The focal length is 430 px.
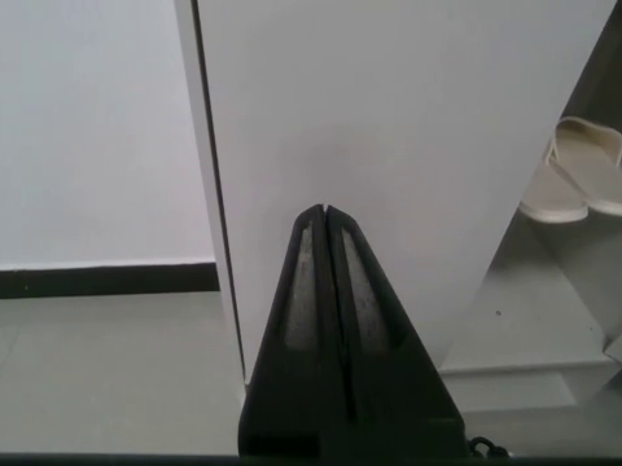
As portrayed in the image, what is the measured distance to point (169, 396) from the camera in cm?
63.5

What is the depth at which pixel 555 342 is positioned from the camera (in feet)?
1.875

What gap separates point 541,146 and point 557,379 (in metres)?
0.501

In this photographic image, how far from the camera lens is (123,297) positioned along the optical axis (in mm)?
756

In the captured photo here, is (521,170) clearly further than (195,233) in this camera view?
No

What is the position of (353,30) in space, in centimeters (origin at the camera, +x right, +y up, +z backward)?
(2.3, 11.4, -24.2)

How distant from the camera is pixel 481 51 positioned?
26.0 cm

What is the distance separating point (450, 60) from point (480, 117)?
0.049 meters

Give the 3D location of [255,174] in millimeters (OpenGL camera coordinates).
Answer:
(-39, 41, -298)

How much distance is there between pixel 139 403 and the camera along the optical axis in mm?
625

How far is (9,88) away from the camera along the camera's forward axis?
1.665ft

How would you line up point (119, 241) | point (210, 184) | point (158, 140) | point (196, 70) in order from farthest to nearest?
point (119, 241), point (158, 140), point (210, 184), point (196, 70)

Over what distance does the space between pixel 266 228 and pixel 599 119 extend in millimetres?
504

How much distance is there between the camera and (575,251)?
629 mm

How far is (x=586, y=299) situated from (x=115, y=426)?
2.269 feet

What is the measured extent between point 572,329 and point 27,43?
0.768m

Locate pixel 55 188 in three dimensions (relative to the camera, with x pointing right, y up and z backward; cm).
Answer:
(-37.6, 6.6, -60.8)

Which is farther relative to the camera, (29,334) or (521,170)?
(29,334)

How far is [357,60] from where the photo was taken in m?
0.254

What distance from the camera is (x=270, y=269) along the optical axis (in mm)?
365

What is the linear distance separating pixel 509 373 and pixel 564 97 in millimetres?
505

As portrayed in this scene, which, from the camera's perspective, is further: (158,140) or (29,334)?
(29,334)

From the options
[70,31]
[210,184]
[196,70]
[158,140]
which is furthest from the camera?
[158,140]
